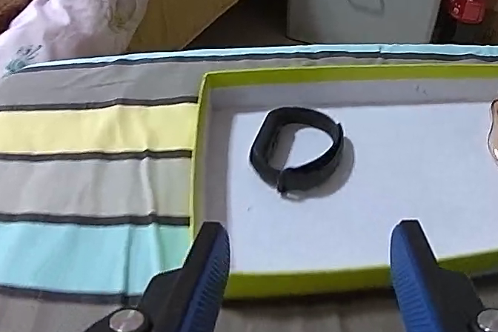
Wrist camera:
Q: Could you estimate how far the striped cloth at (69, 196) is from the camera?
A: 26.4cm
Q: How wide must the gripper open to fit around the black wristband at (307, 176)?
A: 5.3cm
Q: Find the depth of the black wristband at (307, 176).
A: 27.1cm
